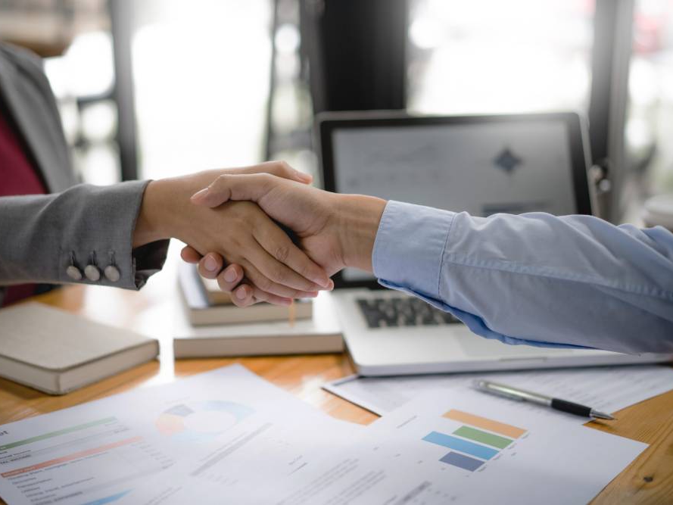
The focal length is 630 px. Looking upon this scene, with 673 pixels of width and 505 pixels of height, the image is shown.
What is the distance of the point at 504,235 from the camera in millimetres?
819

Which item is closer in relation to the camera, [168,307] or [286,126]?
[168,307]

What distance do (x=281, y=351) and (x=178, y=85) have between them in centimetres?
207

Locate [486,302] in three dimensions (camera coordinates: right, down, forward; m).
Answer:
(0.19, 0.06, 0.81)

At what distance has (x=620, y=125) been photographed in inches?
73.4

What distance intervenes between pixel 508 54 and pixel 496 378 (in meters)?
1.44

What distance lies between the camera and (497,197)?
51.8 inches

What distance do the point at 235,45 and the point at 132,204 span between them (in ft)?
6.96

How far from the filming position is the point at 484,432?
0.77 meters

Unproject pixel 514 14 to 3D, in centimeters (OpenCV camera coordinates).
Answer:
(57, -76, 204)

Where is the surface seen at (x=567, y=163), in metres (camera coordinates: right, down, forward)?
(0.49, -0.19, 1.35)

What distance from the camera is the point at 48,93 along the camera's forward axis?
1.61 m

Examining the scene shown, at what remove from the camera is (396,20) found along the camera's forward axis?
213cm

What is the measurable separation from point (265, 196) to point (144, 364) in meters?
0.32

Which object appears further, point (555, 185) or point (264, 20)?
point (264, 20)

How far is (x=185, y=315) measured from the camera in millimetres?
1099

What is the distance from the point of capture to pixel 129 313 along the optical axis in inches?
47.7

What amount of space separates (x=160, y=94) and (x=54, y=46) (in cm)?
103

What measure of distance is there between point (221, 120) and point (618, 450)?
2.53 metres

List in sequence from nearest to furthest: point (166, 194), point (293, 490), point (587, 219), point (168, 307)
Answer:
1. point (293, 490)
2. point (587, 219)
3. point (166, 194)
4. point (168, 307)

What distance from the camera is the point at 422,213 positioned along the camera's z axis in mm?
861

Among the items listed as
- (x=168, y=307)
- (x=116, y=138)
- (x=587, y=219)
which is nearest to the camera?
(x=587, y=219)

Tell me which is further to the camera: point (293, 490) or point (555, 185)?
point (555, 185)
